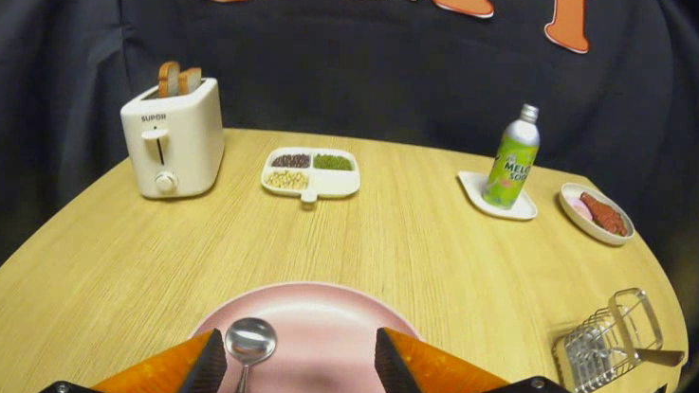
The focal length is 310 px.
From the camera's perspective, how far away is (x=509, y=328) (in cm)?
28.4

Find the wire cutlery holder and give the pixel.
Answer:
(604, 348)

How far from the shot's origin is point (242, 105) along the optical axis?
30.89 inches

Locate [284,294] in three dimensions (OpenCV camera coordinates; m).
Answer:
(-0.059, 0.105, 0.273)

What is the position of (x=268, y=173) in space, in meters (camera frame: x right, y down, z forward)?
(-0.134, -0.045, 0.509)

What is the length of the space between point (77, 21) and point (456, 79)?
1007mm

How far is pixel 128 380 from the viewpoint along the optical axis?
0.072 m

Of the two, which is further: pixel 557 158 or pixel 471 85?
pixel 557 158

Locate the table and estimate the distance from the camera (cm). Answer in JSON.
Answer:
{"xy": [113, 274], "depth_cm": 27.3}

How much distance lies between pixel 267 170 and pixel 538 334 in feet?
1.607

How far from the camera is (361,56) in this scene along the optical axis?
668 millimetres

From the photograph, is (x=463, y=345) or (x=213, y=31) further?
(x=213, y=31)

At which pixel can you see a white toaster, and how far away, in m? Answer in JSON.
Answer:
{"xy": [172, 141], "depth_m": 0.369}

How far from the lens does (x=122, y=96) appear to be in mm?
692

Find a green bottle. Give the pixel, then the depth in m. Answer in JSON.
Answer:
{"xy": [511, 158], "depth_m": 0.454}

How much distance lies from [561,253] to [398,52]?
0.581m

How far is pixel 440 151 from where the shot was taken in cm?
71.8

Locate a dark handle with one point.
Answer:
(663,355)

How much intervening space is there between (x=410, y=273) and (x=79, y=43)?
98.0 cm

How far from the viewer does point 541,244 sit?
42.3cm

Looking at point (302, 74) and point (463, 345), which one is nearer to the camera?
point (463, 345)

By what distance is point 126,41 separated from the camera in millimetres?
615
